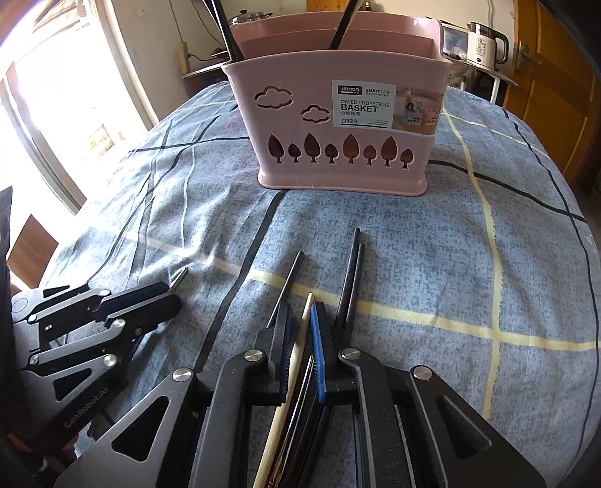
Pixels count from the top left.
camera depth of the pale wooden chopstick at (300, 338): 11.9 centimeters.
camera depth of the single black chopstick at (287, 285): 13.7 centimeters.
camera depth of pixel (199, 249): 16.0 centimeters.
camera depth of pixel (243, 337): 12.3 centimeters.
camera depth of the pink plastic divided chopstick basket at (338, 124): 13.3 centimeters.
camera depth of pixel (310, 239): 15.2 centimeters.
